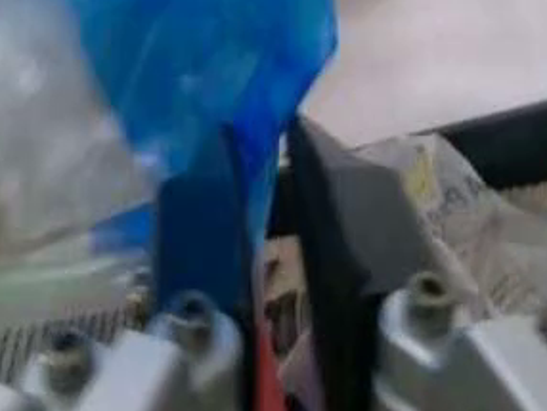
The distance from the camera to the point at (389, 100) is 21 inches.
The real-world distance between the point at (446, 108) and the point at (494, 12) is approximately 3 inches.
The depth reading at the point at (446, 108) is 20 inches.
